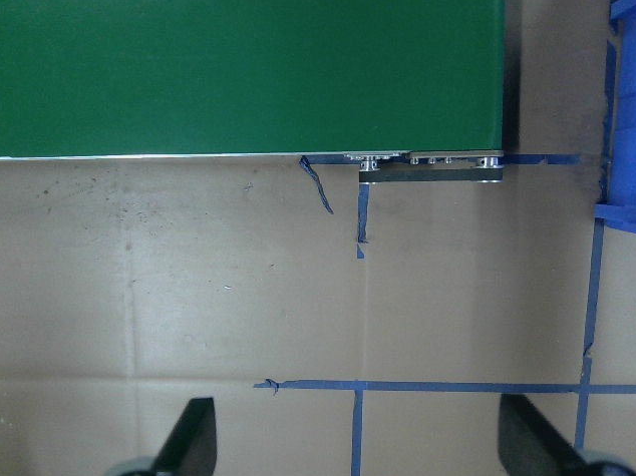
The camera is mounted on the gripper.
Which one is more distant from the lens: the spot at pixel <232, 119> or the spot at pixel <157, 369>?
the spot at pixel <157, 369>
quick q: the spot at pixel <554, 192> under 1000 mm from the cam? Yes or no?
yes
Tell me how far it is between the spot at pixel <232, 119> and the spot at pixel <554, 192>.
323 mm
What is the distance between the camera and the spot at pixel <473, 431>?
502 mm
What is the true 3D distance from the spot at pixel <201, 367> to the spot at pixel <524, 211>?
375 mm
What is the distance between the spot at pixel <176, 340> and the spot at pixel <473, 431>, measured point to point?
335 mm
